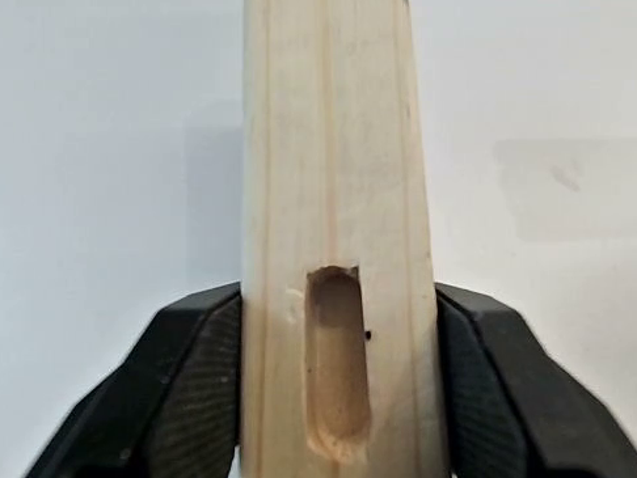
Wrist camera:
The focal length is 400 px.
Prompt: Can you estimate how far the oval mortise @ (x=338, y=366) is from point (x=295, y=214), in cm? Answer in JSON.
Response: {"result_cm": 3.4}

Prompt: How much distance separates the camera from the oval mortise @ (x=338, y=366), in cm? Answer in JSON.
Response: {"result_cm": 7.9}

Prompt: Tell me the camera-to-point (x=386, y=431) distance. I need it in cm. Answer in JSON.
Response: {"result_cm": 7.1}

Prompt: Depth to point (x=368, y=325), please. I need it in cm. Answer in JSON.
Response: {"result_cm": 7.8}

